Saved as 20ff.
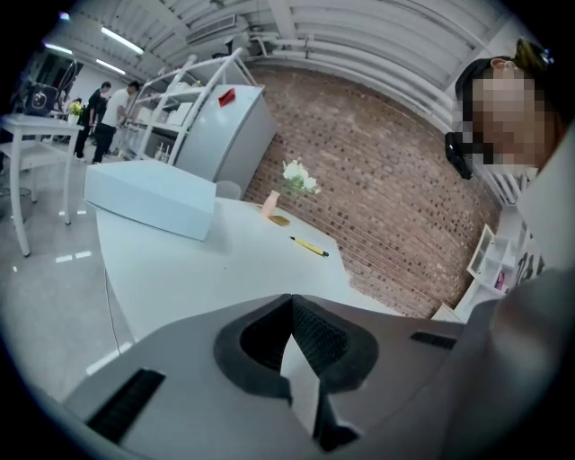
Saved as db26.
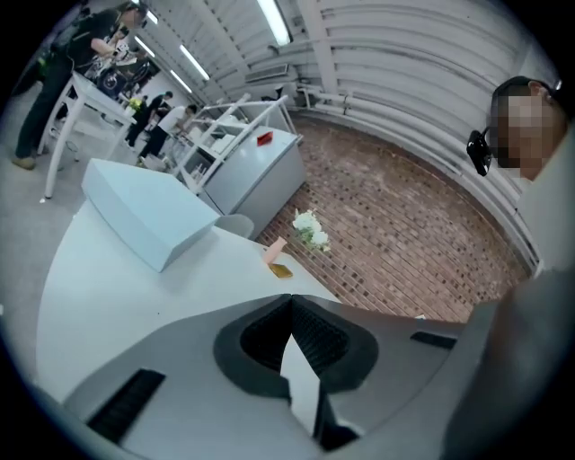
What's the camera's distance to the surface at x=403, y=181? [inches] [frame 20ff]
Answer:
44.2 inches
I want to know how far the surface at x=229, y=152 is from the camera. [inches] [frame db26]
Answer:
46.3 inches
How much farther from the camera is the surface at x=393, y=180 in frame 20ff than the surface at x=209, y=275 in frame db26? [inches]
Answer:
34.9 inches
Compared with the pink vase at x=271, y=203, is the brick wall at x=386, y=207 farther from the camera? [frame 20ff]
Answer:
Yes
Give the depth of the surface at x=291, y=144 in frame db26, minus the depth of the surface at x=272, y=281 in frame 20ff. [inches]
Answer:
29.8 inches
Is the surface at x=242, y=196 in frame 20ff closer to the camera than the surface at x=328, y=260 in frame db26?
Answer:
No
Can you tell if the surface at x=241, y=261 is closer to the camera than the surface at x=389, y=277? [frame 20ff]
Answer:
Yes
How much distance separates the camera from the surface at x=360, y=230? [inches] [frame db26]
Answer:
47.1 inches
